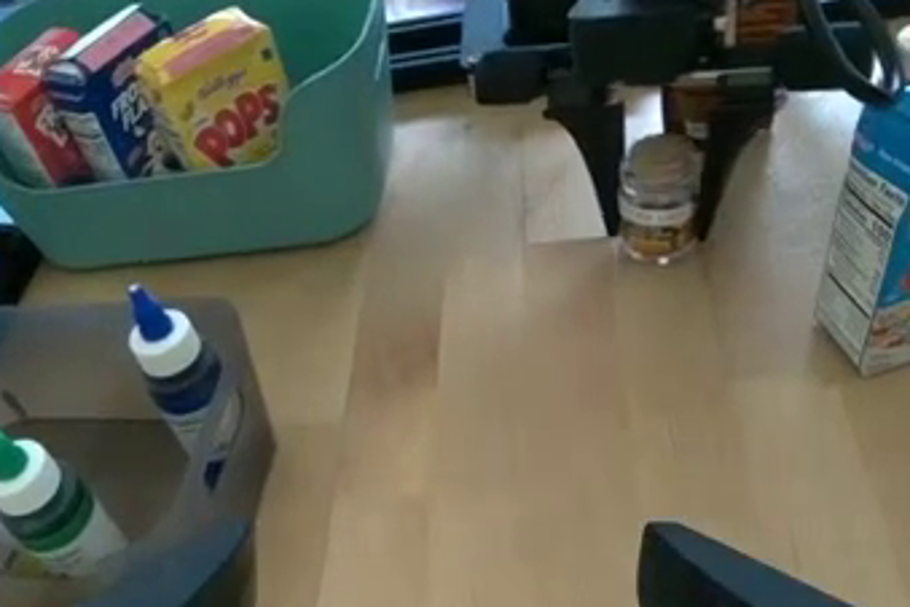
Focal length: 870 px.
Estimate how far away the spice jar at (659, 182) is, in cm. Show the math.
True size ≈ 6.6 cm
Edges: (657, 261), (661, 135)
Size in pixels = √((661 - 657)² + (261 - 135)²) = 126 px
Depth = focal length × true size / size in pixels = 870 × 6.6 / 126 = 45.6 cm
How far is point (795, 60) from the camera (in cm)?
38.5
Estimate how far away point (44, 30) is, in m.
0.574
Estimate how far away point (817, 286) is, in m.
0.438
